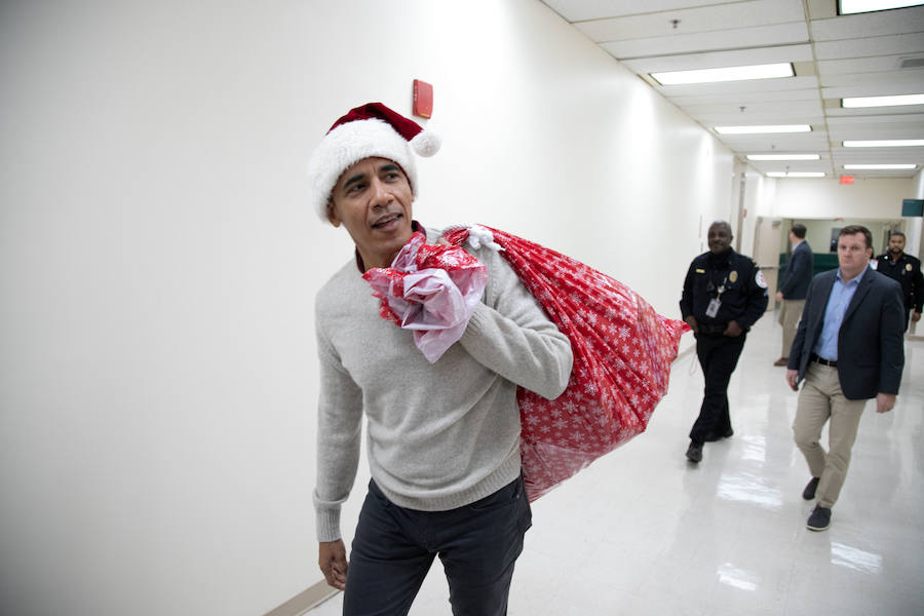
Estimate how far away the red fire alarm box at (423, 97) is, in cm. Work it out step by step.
Opposite edges: (423, 81), (422, 118)
Physical span ≈ 16.9 cm
Span in the image = sqrt((423 - 422)^2 + (118 - 81)^2) = 37 px
Focal length ≈ 580 px
Distance from the camera = focal length * physical span / span in the image = 580 * 16.9 / 37 = 264.9 cm
